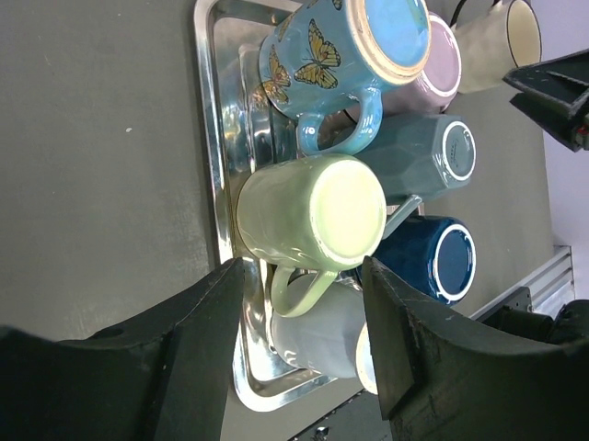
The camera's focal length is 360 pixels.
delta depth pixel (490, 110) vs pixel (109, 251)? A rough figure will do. 296mm
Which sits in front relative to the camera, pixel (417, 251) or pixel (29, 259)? Pixel (29, 259)
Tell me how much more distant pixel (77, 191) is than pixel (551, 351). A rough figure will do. 189mm
